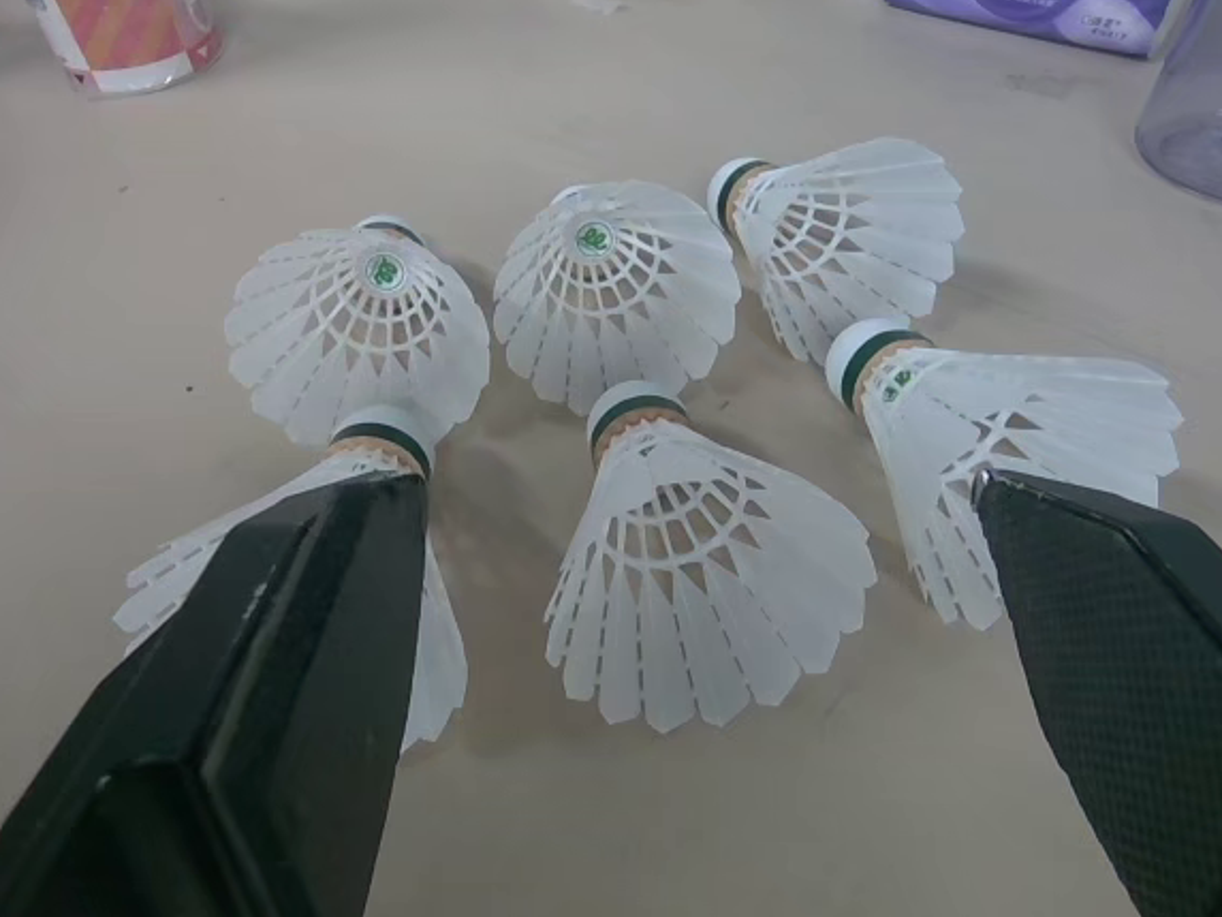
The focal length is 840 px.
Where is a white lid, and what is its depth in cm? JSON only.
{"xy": [853, 340], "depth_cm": 21.3}
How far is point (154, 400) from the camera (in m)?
0.232
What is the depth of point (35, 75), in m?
0.375
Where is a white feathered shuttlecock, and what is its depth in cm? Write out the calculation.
Position in the image: (947, 415)
Endpoints: (892, 488), (1154, 372)
Size in the image = sqrt((1154 - 892)**2 + (488 - 372)**2) = 287 px
Actual size ~ 5.8 cm
Depth = focal length * actual size / size in the image = 840 * 5.8 / 287 = 17.0 cm
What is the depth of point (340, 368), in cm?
21.0
